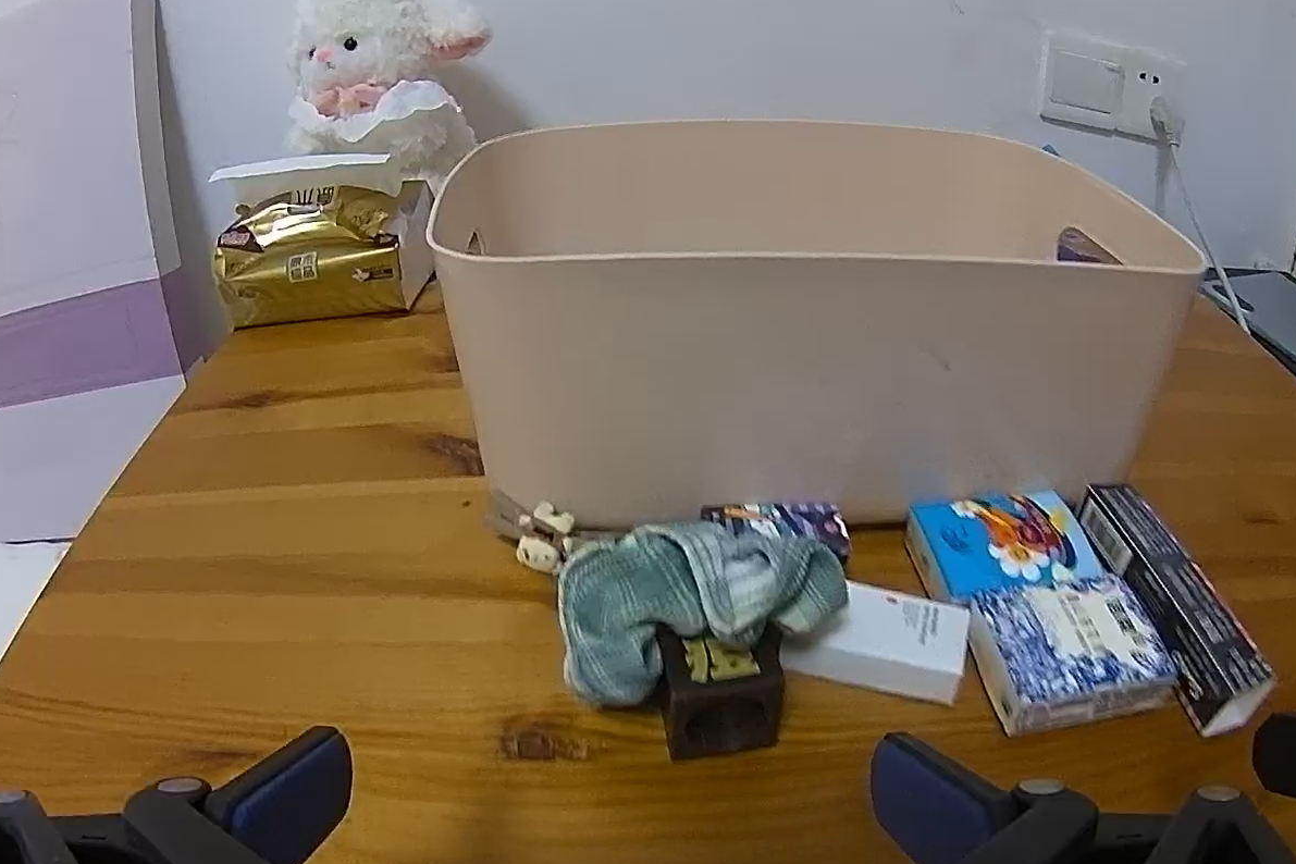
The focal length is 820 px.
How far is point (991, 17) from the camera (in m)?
0.549
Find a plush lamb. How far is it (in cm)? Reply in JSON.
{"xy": [368, 36], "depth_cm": 48.4}
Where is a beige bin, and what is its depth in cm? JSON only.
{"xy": [688, 316], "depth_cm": 23.6}
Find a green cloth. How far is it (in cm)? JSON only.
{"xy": [700, 576], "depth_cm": 21.3}
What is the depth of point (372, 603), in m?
0.295
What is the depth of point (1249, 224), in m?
0.643
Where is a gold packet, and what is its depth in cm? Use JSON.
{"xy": [319, 251], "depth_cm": 47.1}
